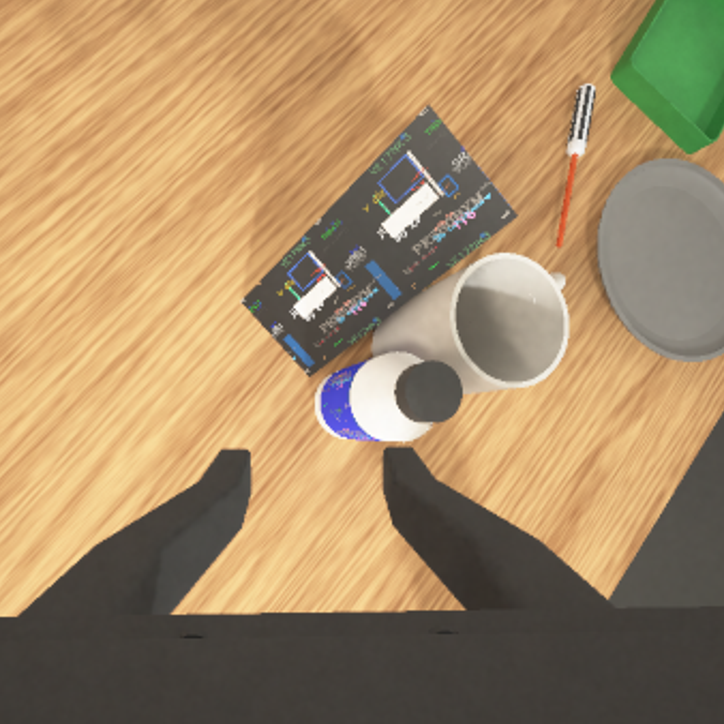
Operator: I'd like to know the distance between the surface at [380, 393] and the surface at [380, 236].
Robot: 9cm
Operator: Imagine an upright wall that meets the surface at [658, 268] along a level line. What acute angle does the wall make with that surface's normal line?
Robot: 0°
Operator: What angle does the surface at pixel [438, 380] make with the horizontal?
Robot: 0°
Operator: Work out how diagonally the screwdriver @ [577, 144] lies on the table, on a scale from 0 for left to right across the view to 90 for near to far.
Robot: 77°
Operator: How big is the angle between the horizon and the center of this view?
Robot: 69°
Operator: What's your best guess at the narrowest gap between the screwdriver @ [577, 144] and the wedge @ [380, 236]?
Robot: 13cm
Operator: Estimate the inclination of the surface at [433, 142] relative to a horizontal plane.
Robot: 53°
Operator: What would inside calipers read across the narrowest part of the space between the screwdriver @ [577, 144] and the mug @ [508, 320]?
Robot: 9cm
